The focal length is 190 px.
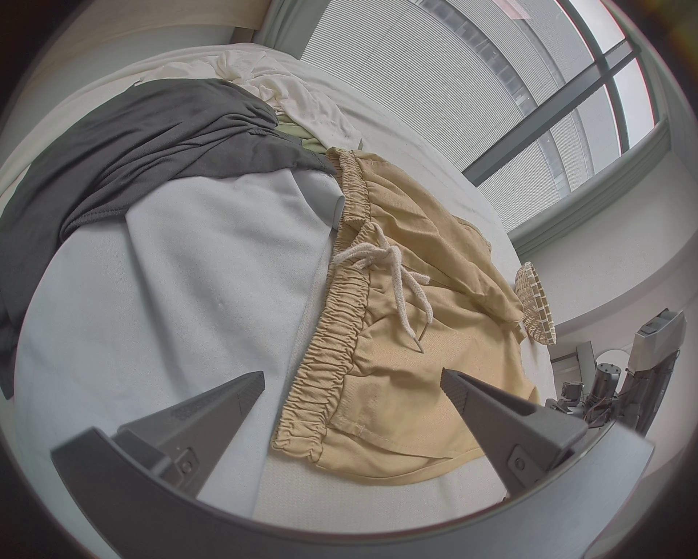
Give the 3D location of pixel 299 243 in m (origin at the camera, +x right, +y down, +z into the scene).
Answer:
(-0.038, -0.027, 0.140)

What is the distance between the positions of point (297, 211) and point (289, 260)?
0.144ft

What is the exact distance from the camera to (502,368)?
0.26m

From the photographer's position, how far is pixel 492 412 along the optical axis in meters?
0.05

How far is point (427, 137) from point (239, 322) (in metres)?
1.39

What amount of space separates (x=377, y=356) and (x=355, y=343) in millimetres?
18

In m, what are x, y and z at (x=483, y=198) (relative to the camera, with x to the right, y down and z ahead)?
(0.890, -0.533, 1.022)

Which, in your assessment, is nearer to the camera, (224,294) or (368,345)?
(224,294)

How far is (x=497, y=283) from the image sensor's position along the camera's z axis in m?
0.29

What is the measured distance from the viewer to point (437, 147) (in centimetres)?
101.5

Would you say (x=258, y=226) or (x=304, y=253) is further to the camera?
(x=304, y=253)

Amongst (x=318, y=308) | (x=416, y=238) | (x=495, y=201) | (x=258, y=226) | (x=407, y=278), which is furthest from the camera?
(x=495, y=201)

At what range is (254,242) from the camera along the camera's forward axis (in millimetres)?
116

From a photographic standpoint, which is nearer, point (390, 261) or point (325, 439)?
point (325, 439)

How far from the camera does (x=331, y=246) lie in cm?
17.0

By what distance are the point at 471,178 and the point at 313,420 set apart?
157.0cm

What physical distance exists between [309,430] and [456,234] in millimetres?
299

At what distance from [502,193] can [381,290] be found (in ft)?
5.37

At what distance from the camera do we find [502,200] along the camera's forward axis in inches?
45.60

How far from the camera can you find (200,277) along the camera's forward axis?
0.278 feet

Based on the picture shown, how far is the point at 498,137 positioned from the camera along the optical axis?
86.9 cm

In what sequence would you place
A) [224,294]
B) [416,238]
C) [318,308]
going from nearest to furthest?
1. [224,294]
2. [318,308]
3. [416,238]

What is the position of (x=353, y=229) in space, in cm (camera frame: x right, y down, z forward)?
(0.5, -4.8, 17.8)
